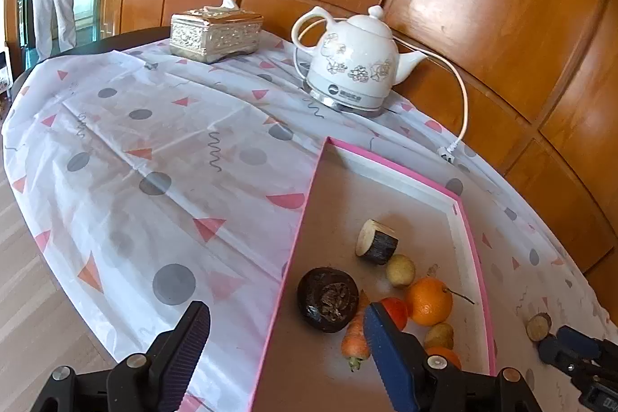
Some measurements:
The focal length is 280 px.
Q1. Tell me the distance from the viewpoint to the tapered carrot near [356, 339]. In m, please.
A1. 0.164 m

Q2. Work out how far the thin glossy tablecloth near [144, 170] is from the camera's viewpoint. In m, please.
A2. 0.233 m

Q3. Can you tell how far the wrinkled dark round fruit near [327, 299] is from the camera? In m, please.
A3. 0.172 m

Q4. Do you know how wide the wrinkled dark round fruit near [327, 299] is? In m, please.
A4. 0.042 m

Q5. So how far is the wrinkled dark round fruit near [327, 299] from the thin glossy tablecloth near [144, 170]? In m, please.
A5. 0.198 m

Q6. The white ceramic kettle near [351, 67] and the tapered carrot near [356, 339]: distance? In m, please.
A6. 0.386 m

